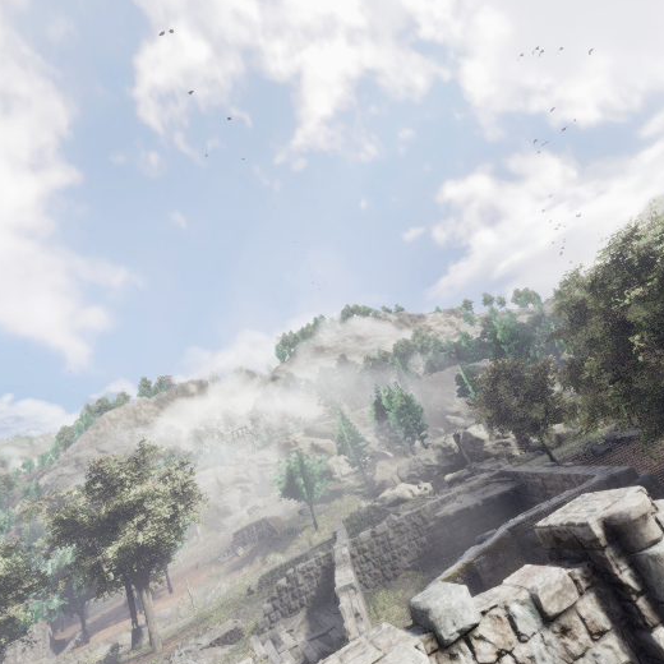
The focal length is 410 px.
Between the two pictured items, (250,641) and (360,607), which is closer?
(360,607)

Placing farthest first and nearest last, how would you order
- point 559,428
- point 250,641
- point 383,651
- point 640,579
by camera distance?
1. point 559,428
2. point 250,641
3. point 640,579
4. point 383,651

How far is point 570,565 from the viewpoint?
637cm

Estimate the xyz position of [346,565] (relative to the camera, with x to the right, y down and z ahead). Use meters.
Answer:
(0.61, 10.39, 18.70)

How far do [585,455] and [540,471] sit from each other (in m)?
12.5

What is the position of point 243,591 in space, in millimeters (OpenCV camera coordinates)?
(-6310, 18343, 29474)

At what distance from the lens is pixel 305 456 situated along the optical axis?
170 feet

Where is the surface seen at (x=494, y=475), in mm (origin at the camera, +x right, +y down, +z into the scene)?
(8528, 7612, 22182)

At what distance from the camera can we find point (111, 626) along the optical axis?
1899 inches

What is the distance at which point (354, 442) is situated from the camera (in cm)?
6109

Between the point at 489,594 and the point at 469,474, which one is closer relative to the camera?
the point at 489,594

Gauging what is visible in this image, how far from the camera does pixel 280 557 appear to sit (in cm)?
4339

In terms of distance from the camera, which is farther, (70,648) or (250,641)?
(70,648)

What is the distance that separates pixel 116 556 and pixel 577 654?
21.5 metres

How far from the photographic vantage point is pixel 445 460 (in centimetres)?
4881

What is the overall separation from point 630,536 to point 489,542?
7.08 metres

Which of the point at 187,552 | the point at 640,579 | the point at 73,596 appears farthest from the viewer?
the point at 187,552

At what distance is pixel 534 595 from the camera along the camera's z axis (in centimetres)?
582

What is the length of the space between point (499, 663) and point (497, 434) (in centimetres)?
4377

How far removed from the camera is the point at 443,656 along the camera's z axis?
5348mm

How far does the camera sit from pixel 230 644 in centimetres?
2032

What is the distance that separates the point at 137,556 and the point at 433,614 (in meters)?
22.7

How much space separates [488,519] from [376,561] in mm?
6098
